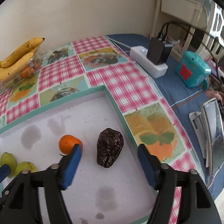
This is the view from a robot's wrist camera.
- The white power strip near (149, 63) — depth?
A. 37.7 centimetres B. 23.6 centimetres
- B
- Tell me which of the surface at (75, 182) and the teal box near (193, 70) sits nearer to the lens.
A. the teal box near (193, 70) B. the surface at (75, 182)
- B
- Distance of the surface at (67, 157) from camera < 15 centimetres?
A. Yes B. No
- A
